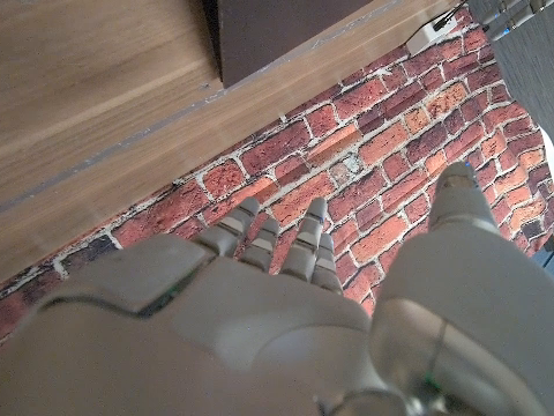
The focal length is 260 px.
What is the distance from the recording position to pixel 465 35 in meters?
0.84

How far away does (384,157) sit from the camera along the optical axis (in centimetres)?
71.2

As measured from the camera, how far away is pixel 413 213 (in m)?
0.72

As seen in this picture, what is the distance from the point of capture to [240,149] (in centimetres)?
62.6

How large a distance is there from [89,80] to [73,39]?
3.8 cm

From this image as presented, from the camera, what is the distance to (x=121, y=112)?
262mm

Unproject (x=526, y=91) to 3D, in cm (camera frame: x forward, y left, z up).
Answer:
(128.1, -140.0, 60.2)

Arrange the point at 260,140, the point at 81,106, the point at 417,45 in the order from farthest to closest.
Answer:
the point at 417,45
the point at 260,140
the point at 81,106

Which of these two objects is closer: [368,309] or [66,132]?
[66,132]

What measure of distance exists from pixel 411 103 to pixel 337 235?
17.96 inches

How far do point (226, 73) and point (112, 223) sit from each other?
42.2cm

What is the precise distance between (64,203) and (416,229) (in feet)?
2.55

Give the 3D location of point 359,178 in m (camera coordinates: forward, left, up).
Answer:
(0.689, -0.232, 0.075)

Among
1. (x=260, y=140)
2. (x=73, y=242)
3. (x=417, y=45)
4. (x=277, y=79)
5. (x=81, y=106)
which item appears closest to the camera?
(x=81, y=106)

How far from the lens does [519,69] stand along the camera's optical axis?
1.25 m

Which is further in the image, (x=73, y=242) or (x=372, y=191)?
(x=372, y=191)

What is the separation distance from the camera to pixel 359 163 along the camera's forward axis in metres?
0.69

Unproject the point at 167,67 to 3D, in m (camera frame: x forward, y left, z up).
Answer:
(0.242, 0.092, 0.112)

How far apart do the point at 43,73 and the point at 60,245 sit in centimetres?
42.9

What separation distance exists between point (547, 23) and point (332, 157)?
141.6 centimetres

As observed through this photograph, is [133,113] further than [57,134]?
Yes

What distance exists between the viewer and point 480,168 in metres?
0.81

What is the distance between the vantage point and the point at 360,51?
0.55 m
